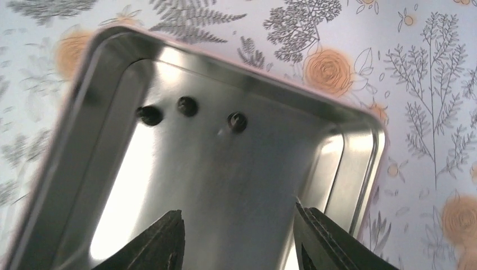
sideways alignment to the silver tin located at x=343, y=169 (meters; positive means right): +0.075
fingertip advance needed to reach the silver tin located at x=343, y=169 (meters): 0.087
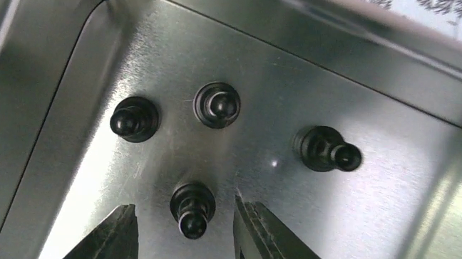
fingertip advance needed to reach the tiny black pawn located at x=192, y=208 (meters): 0.006
